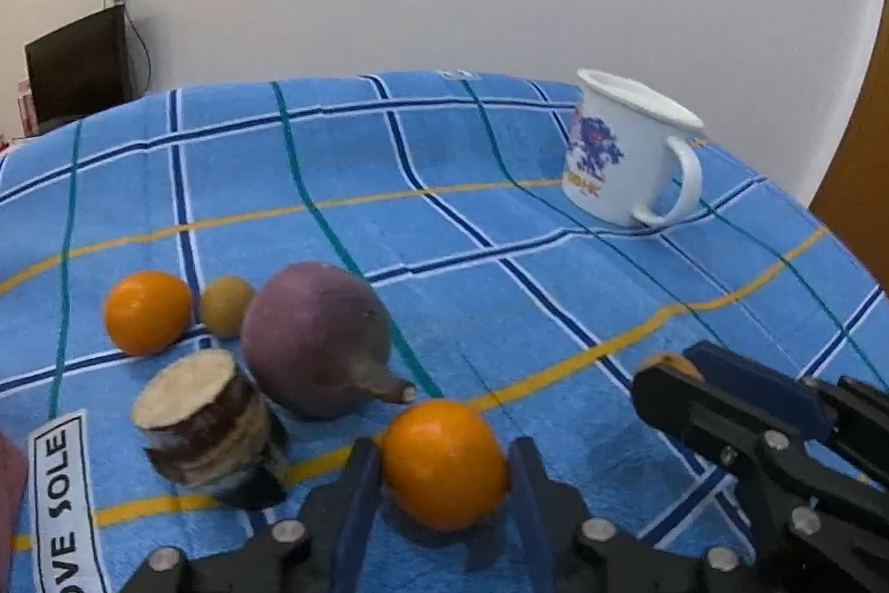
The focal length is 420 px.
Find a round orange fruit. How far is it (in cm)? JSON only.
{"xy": [445, 471], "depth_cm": 10.9}
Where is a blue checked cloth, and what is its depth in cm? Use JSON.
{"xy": [503, 287], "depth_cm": 20.7}
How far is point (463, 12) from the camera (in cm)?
89.4
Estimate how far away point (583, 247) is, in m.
0.235
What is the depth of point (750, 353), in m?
0.208
